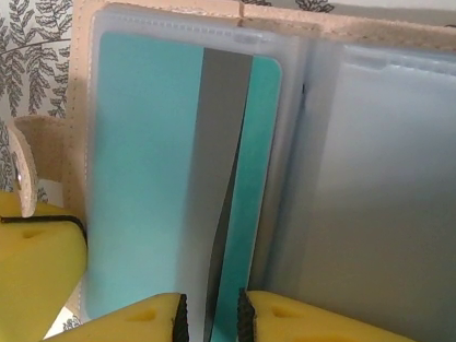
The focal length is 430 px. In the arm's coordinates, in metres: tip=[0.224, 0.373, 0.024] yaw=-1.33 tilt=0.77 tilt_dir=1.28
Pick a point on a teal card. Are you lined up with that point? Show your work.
Teal card: pixel (142, 161)
Spot straight below the gripper: (222, 306)
Offset right in the image ≈ -0.024 m
Offset up in the image ≈ 0.031 m
Image right, in the arm's axes = (cos(yaw), sin(yaw)) = (cos(-1.33), sin(-1.33)) = (0.238, -0.971)
Image up, in the arm's axes = (-sin(yaw), cos(yaw)) = (0.971, 0.238)
Move = offset right * image right + offset up * image up = -0.024 * (0.238, -0.971) + 0.031 * (0.971, 0.238) = (0.024, 0.031) m
Target = tip + move = (0.224, 0.373) + (0.024, 0.031) = (0.248, 0.404) m
Distance to move = sqrt(0.024^2 + 0.031^2) = 0.039 m
Lined up (within 0.02 m)? 0.039 >= 0.02, so no
